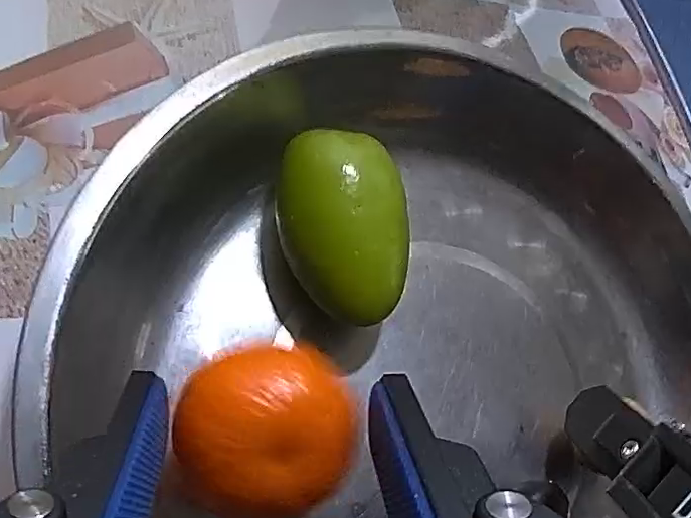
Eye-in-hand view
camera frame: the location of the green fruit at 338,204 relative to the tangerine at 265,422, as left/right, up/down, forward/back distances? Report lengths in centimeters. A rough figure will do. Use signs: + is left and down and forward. -2, -5, 3
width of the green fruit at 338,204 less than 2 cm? No
